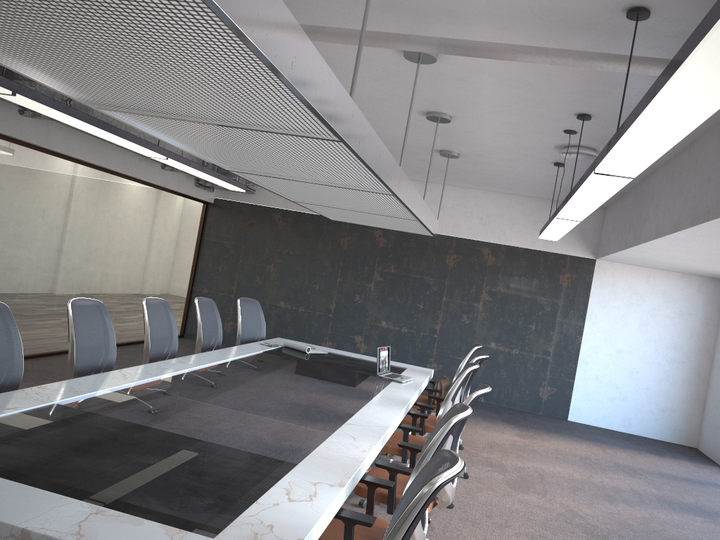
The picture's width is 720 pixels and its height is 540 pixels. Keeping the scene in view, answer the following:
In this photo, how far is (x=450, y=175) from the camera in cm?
928

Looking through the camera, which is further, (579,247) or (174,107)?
(579,247)

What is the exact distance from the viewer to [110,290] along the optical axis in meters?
8.74

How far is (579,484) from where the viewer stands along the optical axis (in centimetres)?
624

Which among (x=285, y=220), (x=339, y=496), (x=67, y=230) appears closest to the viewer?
(x=339, y=496)

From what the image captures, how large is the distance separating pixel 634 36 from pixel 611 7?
20cm

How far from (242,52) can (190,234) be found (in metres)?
9.11

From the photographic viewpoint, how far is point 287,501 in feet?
8.17

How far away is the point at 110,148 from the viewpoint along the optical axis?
26.2ft

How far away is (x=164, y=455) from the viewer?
2781 millimetres

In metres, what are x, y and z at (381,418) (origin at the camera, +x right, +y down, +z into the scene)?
(0.15, 1.01, 4.23)

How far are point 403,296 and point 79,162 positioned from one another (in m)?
5.22

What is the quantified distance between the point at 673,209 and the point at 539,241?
4124 millimetres

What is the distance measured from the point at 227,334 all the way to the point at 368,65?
692cm

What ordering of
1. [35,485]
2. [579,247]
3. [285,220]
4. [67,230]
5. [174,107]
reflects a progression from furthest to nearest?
[285,220], [579,247], [67,230], [174,107], [35,485]

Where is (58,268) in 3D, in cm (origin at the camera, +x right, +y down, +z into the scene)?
(-368, -1, 761)

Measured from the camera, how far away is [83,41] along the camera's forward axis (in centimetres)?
213

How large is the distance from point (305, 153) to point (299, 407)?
169cm

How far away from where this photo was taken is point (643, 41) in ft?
12.2

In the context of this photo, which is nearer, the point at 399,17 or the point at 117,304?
the point at 399,17

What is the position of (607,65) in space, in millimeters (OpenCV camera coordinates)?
(1425, -1178, 3596)

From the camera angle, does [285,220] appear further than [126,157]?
Yes

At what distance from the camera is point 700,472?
25.3 ft
